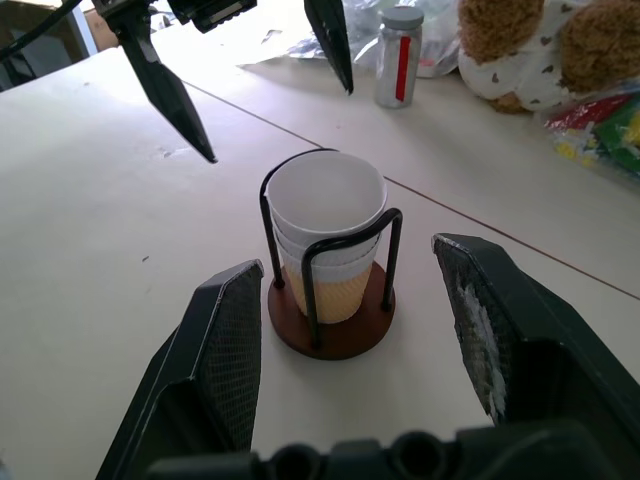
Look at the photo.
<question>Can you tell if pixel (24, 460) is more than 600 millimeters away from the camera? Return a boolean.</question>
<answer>false</answer>
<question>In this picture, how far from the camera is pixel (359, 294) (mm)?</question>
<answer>276 millimeters</answer>
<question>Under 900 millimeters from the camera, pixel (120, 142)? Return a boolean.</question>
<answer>true</answer>
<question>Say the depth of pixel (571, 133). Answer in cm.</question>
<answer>43.6 centimeters</answer>
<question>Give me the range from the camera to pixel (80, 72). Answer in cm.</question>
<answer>59.0 centimeters</answer>
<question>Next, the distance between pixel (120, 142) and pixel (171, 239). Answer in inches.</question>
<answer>7.2 inches</answer>
